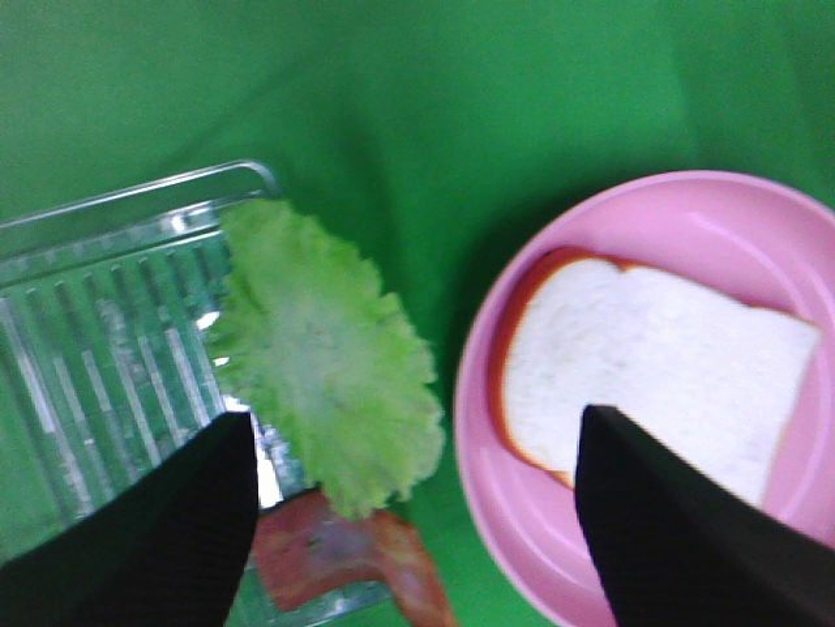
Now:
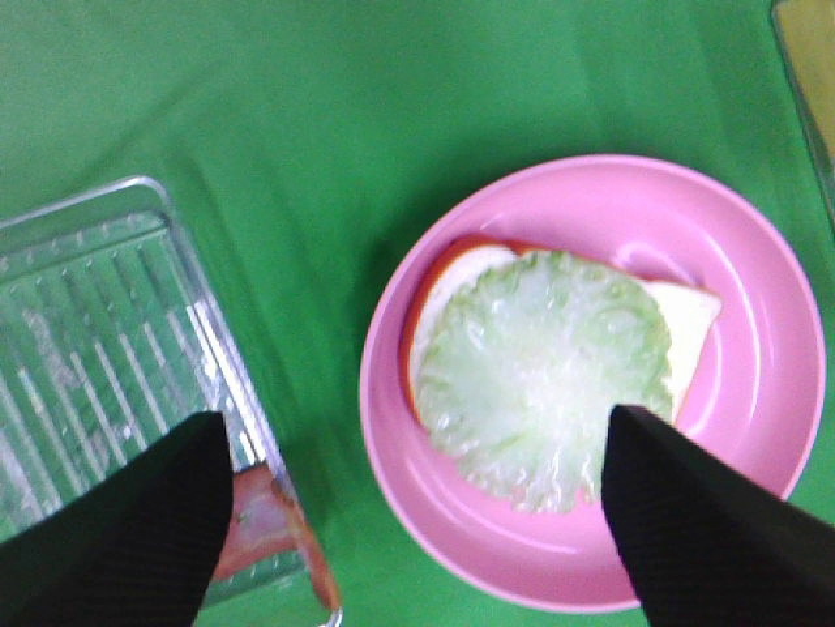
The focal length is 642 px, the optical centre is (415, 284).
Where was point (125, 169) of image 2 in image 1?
[217, 156]
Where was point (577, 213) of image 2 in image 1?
[675, 231]
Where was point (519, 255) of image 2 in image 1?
[622, 270]
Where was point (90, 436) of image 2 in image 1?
[157, 442]
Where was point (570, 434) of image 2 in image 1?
hidden
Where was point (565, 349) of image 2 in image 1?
[663, 370]
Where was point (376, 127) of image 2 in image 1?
[476, 130]
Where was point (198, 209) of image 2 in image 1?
[289, 203]
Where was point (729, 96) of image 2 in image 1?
[824, 123]
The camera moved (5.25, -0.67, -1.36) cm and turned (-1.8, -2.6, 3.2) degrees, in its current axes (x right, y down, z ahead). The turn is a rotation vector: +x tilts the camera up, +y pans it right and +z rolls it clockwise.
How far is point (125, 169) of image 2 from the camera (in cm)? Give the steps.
Match in image 1: (217, 156)
Lens distortion: small
With the camera's turn undone = (217, 156) rotated by (1.8, 2.6, -3.2) degrees = (240, 147)
Disparity in x = 240 − 125 = 115 px
Pixels from centre = 240 − 415 = -175 px
Depth = (focal length × move right − pixels from centre × move ahead) / disparity = (642 × 5.25 − (-175) × (-1.36)) / 115 = (3370.5 − 238) / 115 = 3132.5 / 115 = 27.2 cm
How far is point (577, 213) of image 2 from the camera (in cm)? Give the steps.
Match in image 1: (675, 231)
Lens distortion: small
With the camera's turn undone = (675, 231) rotated by (1.8, 2.6, -3.2) degrees = (706, 194)
Disparity in x = 706 − 577 = 129 px
Pixels from centre = 706 − 415 = 291 px
Depth = (focal length × move right − pixels from centre × move ahead) / disparity = (642 × 5.25 − 291 × (-1.36)) / 129 = (3370.5 − (-395.76)) / 129 = 3766.26 / 129 = 29.2 cm
